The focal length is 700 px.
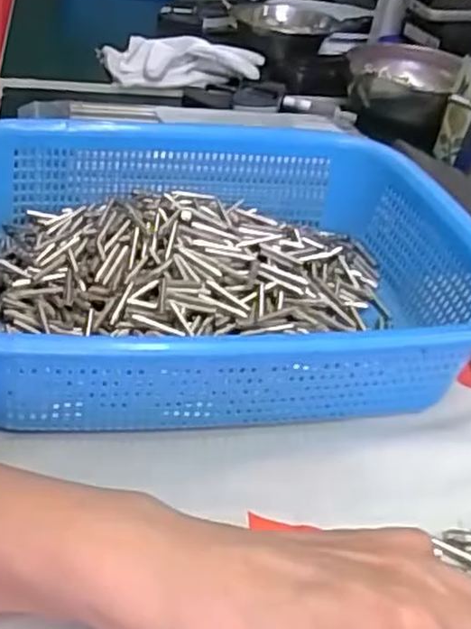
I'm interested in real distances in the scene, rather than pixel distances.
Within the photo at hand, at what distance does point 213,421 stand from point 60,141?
19.8 cm

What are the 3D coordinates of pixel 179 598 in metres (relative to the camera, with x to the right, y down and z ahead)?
(-0.017, 0.080, 0.211)

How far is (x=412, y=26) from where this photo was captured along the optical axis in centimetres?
77.2

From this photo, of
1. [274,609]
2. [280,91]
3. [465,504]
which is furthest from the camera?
[280,91]

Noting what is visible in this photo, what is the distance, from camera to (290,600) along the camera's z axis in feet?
0.694

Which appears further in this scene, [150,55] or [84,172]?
[150,55]

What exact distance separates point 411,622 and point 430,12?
0.684m

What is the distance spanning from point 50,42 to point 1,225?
756 millimetres

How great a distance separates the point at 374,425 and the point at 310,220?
0.563 feet

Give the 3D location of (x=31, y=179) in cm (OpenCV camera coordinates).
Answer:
(-12.6, -8.4, 41.8)

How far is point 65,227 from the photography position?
416 mm

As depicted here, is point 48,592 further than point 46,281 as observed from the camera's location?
No

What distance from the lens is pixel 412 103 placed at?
63.3 cm

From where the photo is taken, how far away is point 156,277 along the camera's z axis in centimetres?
39.6

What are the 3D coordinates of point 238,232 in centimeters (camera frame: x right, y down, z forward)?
(0.2, -5.2, 43.6)

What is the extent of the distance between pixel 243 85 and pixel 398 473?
43.8 cm

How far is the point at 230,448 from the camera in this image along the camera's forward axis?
335 mm

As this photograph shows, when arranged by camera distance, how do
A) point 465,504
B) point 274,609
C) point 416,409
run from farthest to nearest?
point 416,409 > point 465,504 > point 274,609

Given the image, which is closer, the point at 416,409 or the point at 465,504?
the point at 465,504

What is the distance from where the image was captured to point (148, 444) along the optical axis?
331mm

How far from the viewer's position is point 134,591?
211mm

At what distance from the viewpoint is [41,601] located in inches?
8.62

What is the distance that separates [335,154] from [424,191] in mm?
68
